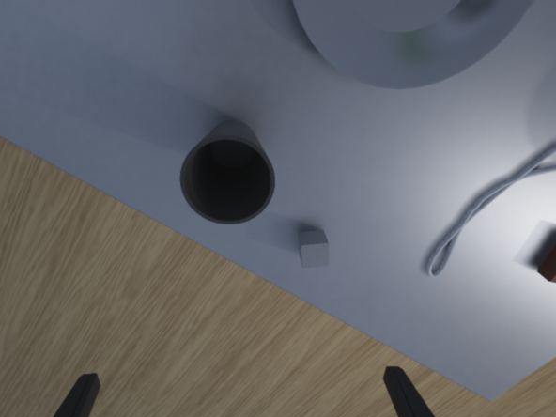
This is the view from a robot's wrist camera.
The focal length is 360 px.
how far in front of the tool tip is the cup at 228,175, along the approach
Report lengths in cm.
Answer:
approx. 22.8 centimetres
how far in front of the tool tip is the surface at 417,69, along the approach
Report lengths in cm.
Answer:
approx. 23.0 centimetres
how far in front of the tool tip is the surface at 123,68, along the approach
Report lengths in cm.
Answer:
approx. 25.1 centimetres
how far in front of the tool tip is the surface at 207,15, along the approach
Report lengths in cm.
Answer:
approx. 25.0 centimetres
